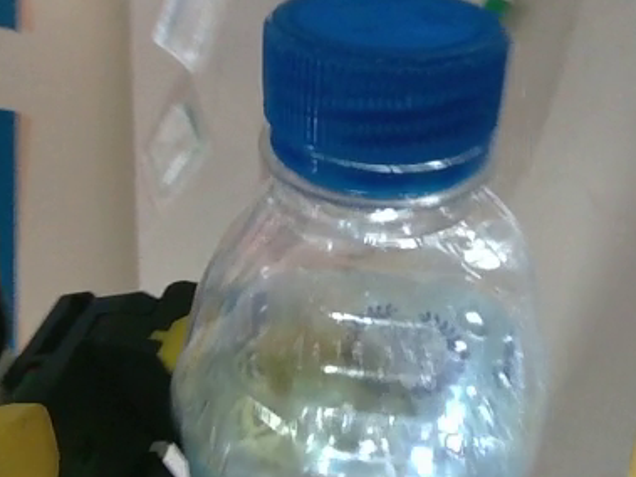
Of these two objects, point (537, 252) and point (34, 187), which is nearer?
point (537, 252)

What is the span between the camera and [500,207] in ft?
1.41

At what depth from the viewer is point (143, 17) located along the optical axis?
858mm

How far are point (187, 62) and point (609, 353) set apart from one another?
1.842 ft

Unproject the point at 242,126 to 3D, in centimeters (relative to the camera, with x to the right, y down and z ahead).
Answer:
(-7.6, -11.4, 66.8)

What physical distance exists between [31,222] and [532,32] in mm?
632

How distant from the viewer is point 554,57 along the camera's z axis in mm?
408

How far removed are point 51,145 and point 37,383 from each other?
74.4cm

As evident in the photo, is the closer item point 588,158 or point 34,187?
point 588,158

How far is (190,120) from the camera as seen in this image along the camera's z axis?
74.2 centimetres

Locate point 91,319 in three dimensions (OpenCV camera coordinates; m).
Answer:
(-0.061, 0.022, 0.180)

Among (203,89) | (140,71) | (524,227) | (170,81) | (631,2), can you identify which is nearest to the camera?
(631,2)

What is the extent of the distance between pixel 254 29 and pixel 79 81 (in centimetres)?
33.5

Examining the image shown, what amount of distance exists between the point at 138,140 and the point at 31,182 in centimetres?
13.9

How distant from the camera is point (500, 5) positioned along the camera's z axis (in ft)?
1.34

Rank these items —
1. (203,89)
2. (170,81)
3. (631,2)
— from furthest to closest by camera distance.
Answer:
(170,81), (203,89), (631,2)

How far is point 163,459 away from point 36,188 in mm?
703

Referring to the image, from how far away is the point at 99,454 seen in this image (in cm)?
17.1

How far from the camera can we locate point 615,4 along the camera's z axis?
1.243 ft

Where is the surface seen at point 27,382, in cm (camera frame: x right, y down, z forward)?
(-7.2, 3.6, 16.7)

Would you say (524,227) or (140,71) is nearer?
(524,227)

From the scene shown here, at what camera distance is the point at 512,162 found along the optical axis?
42.9cm

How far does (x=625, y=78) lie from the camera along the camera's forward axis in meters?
0.37
